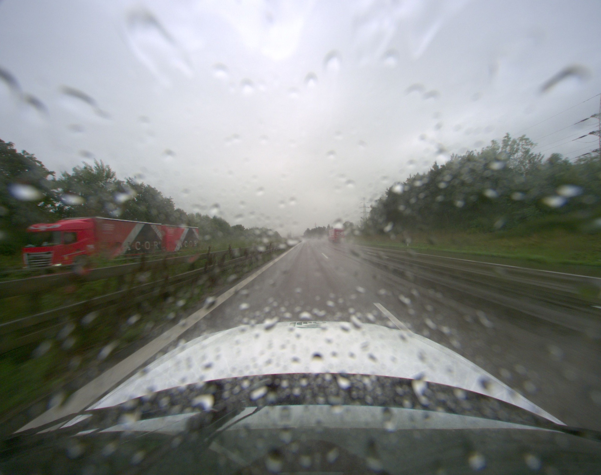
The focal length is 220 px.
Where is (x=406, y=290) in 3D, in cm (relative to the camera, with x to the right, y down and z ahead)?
(288, 152, 636)

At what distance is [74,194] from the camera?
31.7m

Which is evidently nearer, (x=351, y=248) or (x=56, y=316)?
(x=56, y=316)

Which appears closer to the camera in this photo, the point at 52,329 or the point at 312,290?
the point at 52,329

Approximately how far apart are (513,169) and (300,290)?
92.8 ft

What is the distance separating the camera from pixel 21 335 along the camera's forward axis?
8.34 feet

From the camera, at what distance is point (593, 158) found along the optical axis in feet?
55.1

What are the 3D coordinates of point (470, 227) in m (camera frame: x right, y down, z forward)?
(19.83, -0.98, 26.96)

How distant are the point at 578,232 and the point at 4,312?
85.5 ft

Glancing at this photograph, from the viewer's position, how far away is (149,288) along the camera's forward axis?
4480 millimetres

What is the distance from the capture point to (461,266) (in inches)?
436

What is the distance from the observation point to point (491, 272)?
9129 millimetres

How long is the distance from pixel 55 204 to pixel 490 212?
51.4m

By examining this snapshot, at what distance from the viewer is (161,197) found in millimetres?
47857

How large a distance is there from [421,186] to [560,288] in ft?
116

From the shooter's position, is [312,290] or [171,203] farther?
[171,203]

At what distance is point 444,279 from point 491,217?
23145mm

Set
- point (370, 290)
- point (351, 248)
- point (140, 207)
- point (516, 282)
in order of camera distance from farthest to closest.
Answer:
point (351, 248)
point (140, 207)
point (516, 282)
point (370, 290)

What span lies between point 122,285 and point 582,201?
1044 inches

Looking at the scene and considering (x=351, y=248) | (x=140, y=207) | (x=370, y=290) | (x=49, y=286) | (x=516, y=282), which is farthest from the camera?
(x=351, y=248)

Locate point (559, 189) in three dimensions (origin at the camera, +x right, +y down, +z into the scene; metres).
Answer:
(20.32, -3.69, 17.93)

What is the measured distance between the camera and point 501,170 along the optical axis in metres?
22.6

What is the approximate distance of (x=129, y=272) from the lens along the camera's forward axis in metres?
4.32
